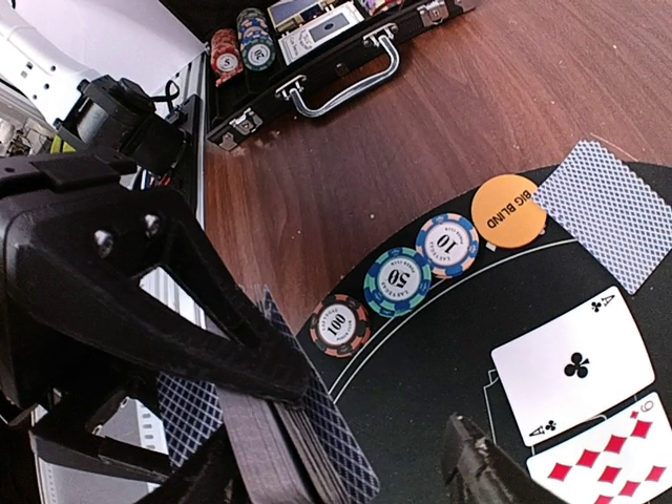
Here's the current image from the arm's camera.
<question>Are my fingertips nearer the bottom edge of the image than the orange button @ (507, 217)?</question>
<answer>Yes</answer>
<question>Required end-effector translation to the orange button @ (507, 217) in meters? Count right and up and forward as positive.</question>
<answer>0.100, 0.024, 0.130</answer>
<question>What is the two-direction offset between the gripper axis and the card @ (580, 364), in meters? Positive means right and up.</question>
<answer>0.130, -0.035</answer>
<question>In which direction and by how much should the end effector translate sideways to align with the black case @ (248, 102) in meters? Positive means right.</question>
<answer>-0.091</answer>
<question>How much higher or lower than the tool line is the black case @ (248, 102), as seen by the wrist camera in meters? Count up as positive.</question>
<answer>0.090</answer>
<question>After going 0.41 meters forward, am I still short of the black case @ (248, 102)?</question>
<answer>No</answer>
